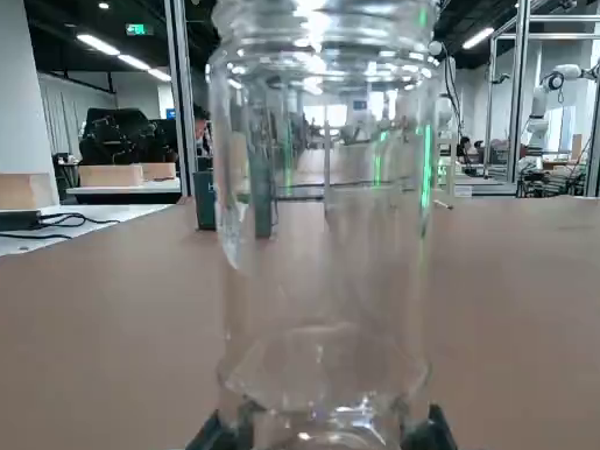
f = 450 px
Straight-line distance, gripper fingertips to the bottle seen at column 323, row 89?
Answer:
10.7 centimetres
